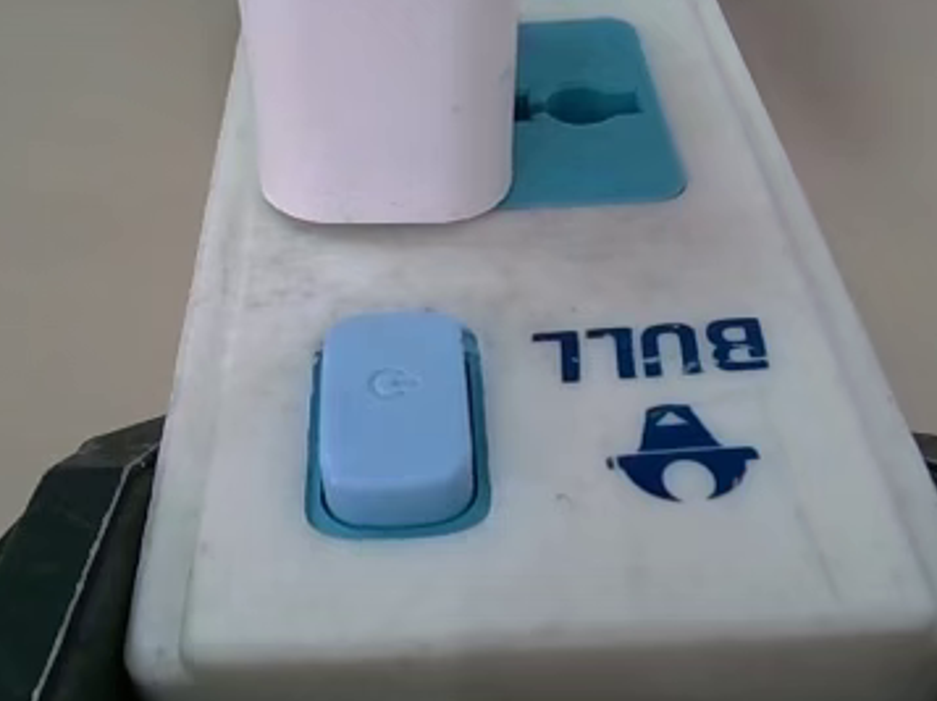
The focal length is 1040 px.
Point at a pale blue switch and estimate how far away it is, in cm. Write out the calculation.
Position in the image: (397, 442)
Edges: (318, 420), (471, 420)
Apparent span = 471 - 318 = 153 px
Actual span ≈ 1.1 cm
Depth = focal length * actual span / apparent span = 1040 * 1.1 / 153 = 7.5 cm
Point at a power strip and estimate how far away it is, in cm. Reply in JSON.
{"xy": [699, 571], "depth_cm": 6.6}
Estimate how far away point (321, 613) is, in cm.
6.5
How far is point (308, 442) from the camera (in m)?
0.075
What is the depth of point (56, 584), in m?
0.066
